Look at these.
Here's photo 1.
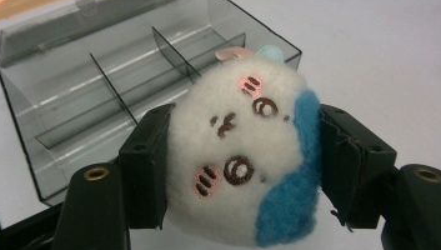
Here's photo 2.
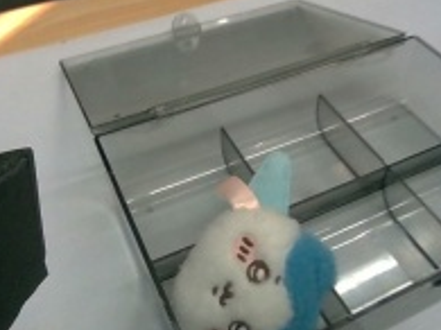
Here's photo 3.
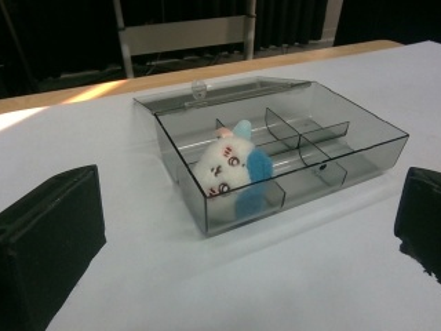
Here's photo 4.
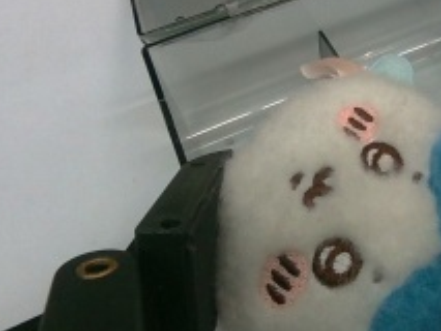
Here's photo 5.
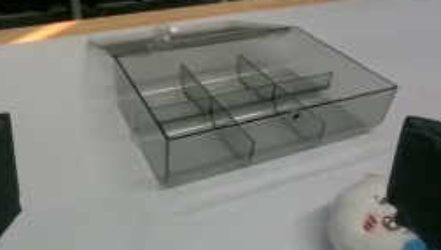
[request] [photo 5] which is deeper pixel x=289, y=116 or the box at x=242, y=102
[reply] The box at x=242, y=102.
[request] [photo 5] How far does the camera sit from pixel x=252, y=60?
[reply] 0.377 meters.
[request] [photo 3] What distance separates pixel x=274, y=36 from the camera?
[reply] 2.404 meters.
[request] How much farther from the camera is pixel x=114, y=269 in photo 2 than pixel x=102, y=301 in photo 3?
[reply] 0.049 meters.
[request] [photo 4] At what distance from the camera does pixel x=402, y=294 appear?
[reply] 0.068 meters.
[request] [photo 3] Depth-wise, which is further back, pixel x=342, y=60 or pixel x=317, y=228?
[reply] Pixel x=342, y=60.
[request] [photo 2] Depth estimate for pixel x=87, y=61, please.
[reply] 0.334 meters.
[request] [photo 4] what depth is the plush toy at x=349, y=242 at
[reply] 0.068 meters.
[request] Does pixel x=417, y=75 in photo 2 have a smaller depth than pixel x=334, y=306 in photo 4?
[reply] No.
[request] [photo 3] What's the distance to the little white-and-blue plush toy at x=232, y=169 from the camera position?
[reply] 0.216 meters.
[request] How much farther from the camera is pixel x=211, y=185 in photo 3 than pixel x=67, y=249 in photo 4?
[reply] 0.040 meters.
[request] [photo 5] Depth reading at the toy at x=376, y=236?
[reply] 0.203 meters.
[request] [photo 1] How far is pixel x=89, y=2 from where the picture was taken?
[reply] 0.309 meters.
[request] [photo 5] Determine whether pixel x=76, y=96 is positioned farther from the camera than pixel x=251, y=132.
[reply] Yes.
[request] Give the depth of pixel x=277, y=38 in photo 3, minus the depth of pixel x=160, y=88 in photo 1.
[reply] 2.195 meters.
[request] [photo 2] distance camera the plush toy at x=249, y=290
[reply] 0.174 meters.
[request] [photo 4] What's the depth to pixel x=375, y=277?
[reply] 0.067 meters.
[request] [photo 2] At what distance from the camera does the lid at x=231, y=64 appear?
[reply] 0.327 meters.
